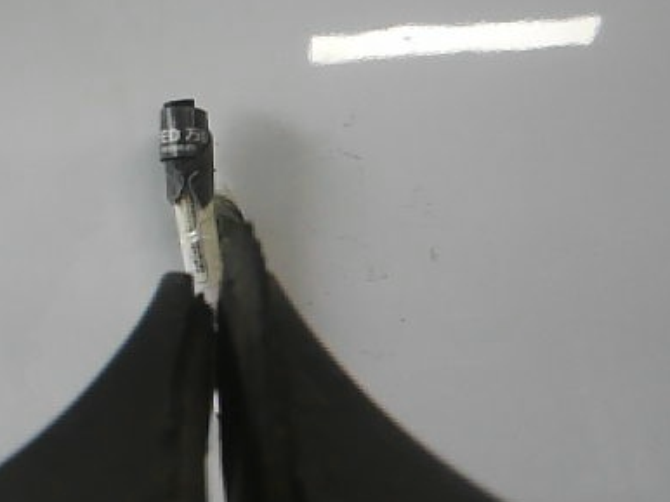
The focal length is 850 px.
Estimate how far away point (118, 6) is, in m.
0.372
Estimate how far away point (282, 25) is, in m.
0.366
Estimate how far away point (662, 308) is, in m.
0.358
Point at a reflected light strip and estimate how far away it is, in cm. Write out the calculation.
Pixel: (405, 40)
Edge pixels: (307, 49), (600, 27)
Apparent size = sqrt((600 - 307)**2 + (49 - 27)**2) = 294 px
Real size ~ 12.1 cm
Distance from the camera = focal length * real size / apparent size = 850 * 12.1 / 294 = 35.0 cm
